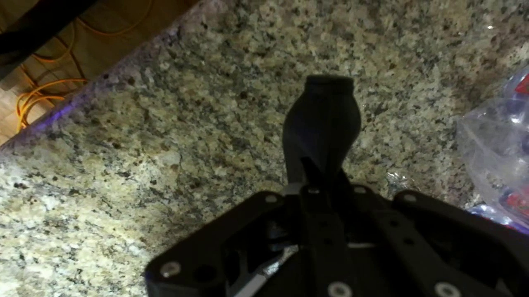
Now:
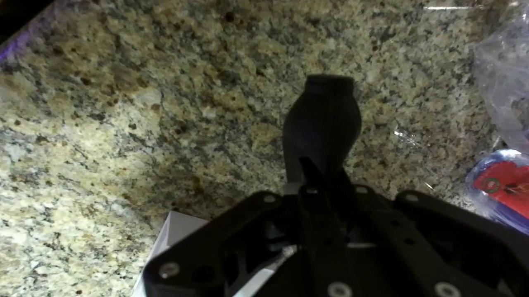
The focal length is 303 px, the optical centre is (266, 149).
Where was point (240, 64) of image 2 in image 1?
[250, 132]
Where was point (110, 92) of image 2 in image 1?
[136, 154]
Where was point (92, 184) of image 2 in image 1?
[114, 229]
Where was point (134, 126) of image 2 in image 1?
[154, 182]
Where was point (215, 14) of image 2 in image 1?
[232, 93]
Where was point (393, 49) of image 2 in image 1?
[385, 121]
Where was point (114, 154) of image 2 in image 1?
[135, 204]
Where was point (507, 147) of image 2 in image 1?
[487, 202]
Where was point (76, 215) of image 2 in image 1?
[98, 254]
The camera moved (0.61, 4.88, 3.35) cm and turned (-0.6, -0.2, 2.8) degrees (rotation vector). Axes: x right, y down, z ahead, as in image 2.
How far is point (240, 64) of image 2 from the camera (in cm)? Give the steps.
Same point in image 1: (250, 132)
Lens distortion: small
Without the rotation = (250, 132) rotated by (0.6, 0.2, -2.8) degrees = (250, 130)
Disparity in y = 130 − 64 = 66 px
Pixels from centre = 130 − 149 = -19 px
Depth = (focal length × move down − pixels from centre × move ahead) ÷ disparity = (303 × 4.88 − (-19) × 3.35) ÷ 66 = (1478.64 − (-63.65)) ÷ 66 = 1542.29 ÷ 66 = 23.4 cm
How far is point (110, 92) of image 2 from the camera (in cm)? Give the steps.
Same point in image 1: (136, 154)
Lens distortion: small
Without the rotation = (136, 154) rotated by (0.6, 0.2, -2.8) degrees = (138, 157)
Disparity in y = 157 − 92 = 65 px
Pixels from centre = 157 − 149 = 8 px
Depth = (focal length × move down − pixels from centre × move ahead) ÷ disparity = (303 × 4.88 − 8 × 3.35) ÷ 65 = (1478.64 − 26.8) ÷ 65 = 1451.84 ÷ 65 = 22.3 cm
